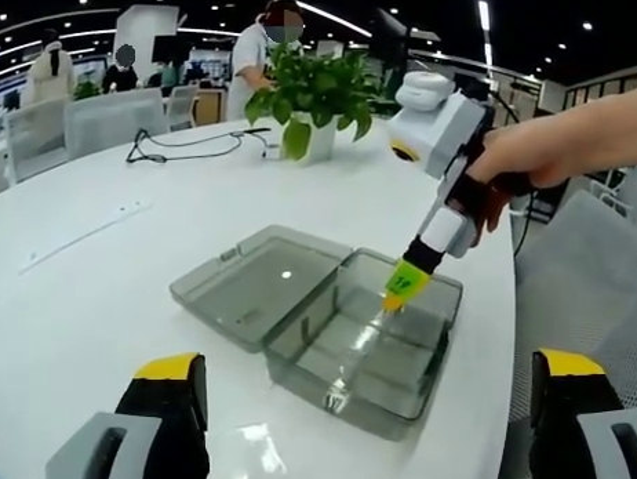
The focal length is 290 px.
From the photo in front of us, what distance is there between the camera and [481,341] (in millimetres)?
247

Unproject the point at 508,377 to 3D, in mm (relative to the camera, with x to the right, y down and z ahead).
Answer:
(169, 132, 205)

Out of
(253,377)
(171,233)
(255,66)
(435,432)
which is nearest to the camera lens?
(435,432)

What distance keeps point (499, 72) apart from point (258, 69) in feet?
16.37

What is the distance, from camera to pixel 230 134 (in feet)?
3.21

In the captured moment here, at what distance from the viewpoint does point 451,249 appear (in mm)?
207

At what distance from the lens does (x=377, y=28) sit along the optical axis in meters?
1.58

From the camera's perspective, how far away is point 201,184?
55.0 centimetres

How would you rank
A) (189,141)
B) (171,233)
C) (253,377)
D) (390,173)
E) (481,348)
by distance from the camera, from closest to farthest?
(253,377) < (481,348) < (171,233) < (390,173) < (189,141)

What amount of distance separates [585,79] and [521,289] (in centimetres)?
620.7

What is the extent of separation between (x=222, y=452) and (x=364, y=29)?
592.1 centimetres

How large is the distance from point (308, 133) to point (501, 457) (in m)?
0.67

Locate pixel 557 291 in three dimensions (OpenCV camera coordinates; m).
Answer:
(0.272, 0.065, 0.248)

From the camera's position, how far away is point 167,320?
0.819 feet

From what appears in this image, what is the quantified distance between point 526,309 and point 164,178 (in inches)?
27.38

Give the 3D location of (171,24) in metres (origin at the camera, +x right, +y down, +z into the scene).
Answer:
(-2.887, -3.770, 3.695)

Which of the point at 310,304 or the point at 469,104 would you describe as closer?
the point at 469,104

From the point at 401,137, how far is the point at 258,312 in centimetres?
18.8

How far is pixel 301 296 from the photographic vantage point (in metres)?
0.27

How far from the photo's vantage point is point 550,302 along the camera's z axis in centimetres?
24.7

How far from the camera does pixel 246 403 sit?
19.0cm

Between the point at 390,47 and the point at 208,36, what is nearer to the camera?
the point at 390,47

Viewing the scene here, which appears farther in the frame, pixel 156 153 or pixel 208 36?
pixel 208 36
